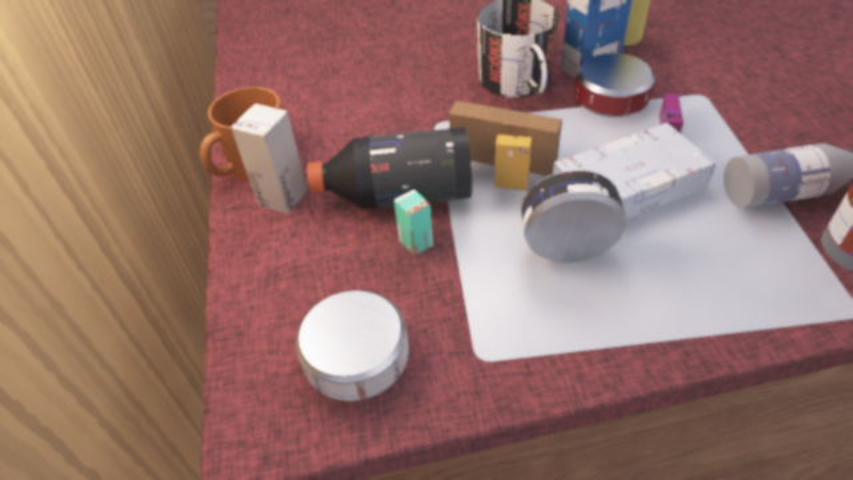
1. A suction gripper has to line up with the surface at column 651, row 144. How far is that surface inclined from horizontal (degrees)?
0
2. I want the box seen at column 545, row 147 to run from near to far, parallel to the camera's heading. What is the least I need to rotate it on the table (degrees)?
65
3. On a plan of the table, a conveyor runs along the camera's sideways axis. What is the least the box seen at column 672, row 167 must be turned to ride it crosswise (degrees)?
70
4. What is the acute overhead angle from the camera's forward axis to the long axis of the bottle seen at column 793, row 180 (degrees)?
85
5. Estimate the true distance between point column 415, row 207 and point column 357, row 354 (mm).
143
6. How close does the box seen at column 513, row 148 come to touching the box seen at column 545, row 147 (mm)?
13
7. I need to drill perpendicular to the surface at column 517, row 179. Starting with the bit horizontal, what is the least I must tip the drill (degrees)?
0
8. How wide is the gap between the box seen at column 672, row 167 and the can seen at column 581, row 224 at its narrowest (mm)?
4
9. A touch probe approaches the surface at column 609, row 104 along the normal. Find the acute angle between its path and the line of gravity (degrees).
90
